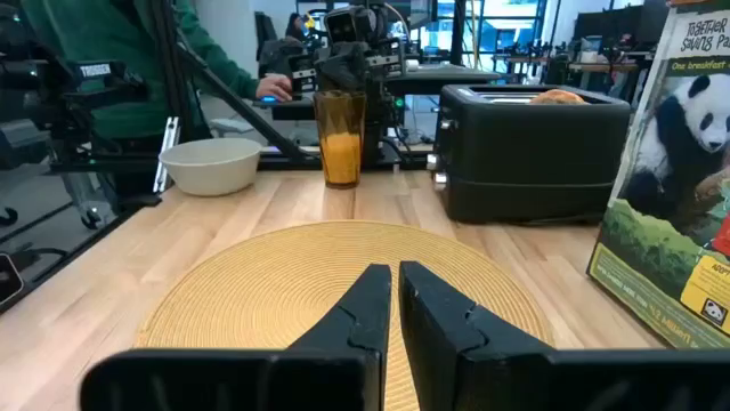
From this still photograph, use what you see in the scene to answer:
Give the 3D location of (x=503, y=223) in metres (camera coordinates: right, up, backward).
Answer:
(0.203, -0.022, -0.525)

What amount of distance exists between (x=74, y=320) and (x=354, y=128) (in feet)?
1.457

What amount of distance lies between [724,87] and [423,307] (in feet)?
1.056

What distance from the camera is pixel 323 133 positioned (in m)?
0.624

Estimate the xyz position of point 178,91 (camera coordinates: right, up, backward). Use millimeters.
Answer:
(-337, 214, -683)

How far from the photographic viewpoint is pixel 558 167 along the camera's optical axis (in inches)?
18.87

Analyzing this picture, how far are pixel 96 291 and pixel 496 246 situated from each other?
1.498ft

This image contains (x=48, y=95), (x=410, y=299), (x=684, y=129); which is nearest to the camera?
(x=410, y=299)

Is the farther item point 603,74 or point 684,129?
point 603,74

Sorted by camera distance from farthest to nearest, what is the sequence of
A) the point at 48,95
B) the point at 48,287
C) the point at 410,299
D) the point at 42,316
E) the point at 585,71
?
the point at 585,71
the point at 48,95
the point at 48,287
the point at 42,316
the point at 410,299

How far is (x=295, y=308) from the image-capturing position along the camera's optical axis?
0.357 metres

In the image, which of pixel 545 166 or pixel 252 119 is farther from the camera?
pixel 252 119

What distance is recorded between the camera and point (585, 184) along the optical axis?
488 millimetres

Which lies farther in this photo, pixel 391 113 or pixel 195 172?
pixel 391 113

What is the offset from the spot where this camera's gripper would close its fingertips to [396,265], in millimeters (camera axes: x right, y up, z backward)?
(30, -48, -317)

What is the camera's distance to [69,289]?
388 millimetres

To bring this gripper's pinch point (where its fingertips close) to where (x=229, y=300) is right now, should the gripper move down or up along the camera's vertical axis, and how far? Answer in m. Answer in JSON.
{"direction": "down", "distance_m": 0.074}

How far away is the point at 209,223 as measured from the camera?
0.533 metres

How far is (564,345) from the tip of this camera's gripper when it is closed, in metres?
0.278

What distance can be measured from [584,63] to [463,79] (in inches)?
141.62

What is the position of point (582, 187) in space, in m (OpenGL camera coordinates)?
(0.294, 0.026, -0.488)

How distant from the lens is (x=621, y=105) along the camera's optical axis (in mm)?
467

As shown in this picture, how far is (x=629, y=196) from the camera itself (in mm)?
343

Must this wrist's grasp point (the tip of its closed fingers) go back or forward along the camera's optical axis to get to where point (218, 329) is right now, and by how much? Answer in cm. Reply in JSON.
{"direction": "forward", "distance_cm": 22.2}

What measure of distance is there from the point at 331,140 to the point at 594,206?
1.315 ft

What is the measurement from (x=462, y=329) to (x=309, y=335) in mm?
27

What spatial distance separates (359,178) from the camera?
0.698 meters
